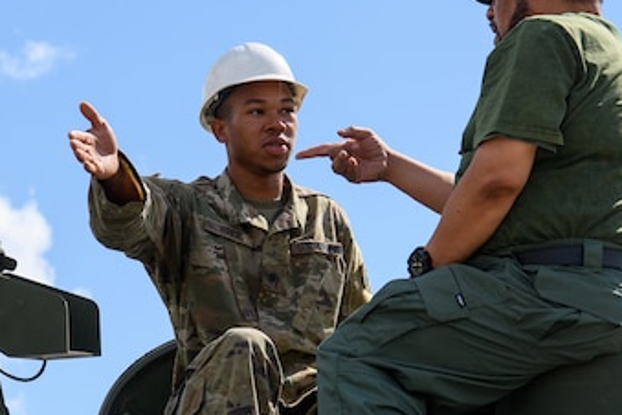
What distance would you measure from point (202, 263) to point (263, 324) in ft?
0.90

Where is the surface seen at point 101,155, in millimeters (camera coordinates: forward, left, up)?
(7008, 613, 153)

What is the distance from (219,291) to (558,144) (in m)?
1.58

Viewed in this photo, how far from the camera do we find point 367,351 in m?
6.23

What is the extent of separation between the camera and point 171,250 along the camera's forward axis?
7605mm

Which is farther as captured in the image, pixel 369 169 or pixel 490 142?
pixel 369 169

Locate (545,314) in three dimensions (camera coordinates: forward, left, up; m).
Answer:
(6.19, -0.61, -0.28)

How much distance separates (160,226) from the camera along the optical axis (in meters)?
7.52

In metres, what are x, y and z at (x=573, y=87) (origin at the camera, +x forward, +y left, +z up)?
(6.50, -0.71, 0.33)

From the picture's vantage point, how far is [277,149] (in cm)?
782

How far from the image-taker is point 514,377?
6.28m

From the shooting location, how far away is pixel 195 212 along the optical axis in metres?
7.68

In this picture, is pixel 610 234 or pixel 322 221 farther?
pixel 322 221

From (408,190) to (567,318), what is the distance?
148cm

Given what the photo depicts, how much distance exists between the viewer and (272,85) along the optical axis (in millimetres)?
7855

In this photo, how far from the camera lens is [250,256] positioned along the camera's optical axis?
25.1 ft

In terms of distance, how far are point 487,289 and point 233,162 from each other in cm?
179

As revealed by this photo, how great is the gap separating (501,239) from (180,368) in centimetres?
145

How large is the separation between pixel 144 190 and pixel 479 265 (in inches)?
52.8

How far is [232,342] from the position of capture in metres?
6.75

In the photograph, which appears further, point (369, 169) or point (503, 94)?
point (369, 169)
